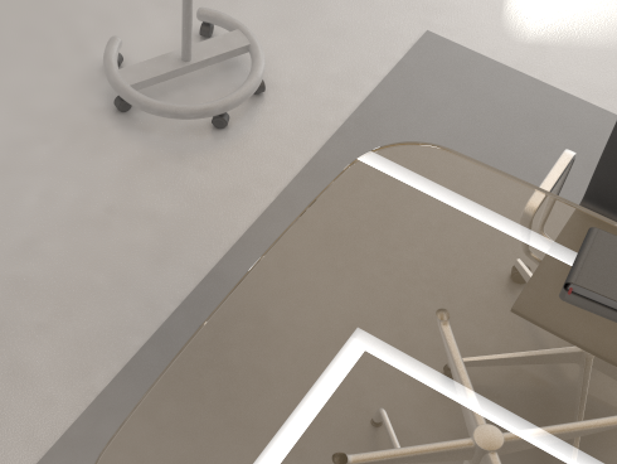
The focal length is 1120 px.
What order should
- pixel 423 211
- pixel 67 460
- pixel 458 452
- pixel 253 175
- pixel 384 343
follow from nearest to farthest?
pixel 458 452
pixel 384 343
pixel 423 211
pixel 67 460
pixel 253 175

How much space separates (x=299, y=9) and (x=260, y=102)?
20.6 inches

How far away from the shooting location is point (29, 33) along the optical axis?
3.97 metres

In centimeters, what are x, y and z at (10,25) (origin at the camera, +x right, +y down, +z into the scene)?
(-106, -73, 398)

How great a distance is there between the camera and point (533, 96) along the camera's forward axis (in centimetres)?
398

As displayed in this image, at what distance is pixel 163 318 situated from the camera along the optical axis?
3.21 metres

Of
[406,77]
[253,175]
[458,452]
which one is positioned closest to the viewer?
[458,452]

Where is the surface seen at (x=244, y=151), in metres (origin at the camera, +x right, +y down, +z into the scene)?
(-0.21, -0.26, 3.69)

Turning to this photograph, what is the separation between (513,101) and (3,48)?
178 centimetres

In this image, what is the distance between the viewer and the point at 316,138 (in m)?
3.76

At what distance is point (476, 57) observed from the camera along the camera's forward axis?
409 centimetres

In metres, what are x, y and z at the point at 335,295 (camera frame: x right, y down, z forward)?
(0.06, 0.14, 2.41)

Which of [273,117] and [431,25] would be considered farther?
[431,25]

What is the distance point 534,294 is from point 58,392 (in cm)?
133

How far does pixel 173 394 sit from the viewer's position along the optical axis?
86.9 inches

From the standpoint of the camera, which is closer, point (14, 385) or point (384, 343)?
point (384, 343)

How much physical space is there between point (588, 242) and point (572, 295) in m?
0.14

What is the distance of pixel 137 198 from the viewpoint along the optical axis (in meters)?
3.51

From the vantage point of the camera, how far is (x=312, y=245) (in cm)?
250

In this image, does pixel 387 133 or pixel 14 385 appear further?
pixel 387 133

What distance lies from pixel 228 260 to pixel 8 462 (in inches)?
36.0

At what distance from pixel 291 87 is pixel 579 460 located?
203 centimetres

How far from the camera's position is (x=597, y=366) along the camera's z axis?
2358 mm
